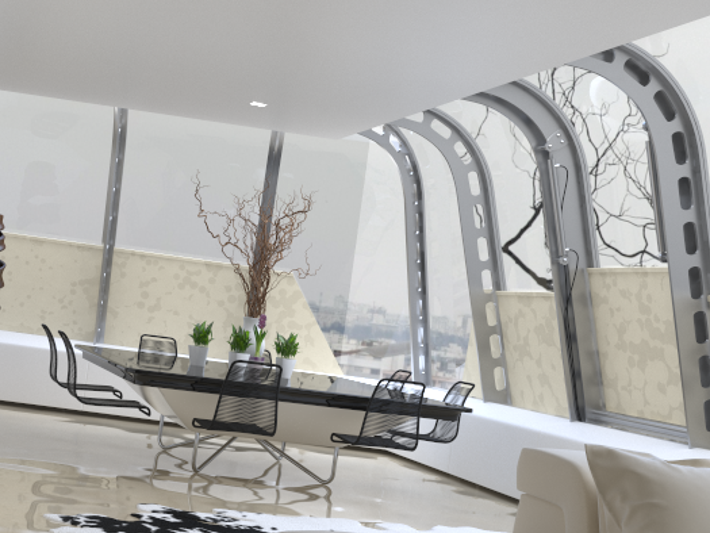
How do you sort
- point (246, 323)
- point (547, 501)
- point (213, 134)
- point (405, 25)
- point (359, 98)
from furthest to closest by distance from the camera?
point (213, 134) > point (246, 323) > point (359, 98) > point (405, 25) > point (547, 501)

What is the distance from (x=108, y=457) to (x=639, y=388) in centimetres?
399

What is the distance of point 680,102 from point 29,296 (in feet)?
23.4

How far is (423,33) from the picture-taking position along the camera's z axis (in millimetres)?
6821

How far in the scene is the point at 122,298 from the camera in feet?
40.4

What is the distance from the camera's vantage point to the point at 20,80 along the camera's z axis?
32.9 feet

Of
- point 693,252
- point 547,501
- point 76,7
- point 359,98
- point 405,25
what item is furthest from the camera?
point 359,98

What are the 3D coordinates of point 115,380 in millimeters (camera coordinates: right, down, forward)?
(-2398, 1145, 11927)

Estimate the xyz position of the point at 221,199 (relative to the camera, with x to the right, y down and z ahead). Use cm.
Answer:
(-136, -68, 1220)

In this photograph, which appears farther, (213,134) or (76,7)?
(213,134)

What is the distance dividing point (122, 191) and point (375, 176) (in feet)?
8.42

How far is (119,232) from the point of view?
12214 millimetres

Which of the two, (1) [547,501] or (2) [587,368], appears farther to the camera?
(2) [587,368]

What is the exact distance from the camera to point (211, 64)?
27.5ft

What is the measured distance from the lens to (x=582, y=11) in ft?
19.7

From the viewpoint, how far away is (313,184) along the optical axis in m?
12.2

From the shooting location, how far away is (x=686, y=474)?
370 centimetres

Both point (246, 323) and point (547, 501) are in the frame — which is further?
point (246, 323)

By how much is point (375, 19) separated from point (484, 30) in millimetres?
603

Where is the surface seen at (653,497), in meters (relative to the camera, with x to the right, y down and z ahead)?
(0.91, 0.70, 3.64)

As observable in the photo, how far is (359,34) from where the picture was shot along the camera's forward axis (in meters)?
7.04

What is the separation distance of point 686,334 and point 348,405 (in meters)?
2.30

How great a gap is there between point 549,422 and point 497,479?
0.72 meters
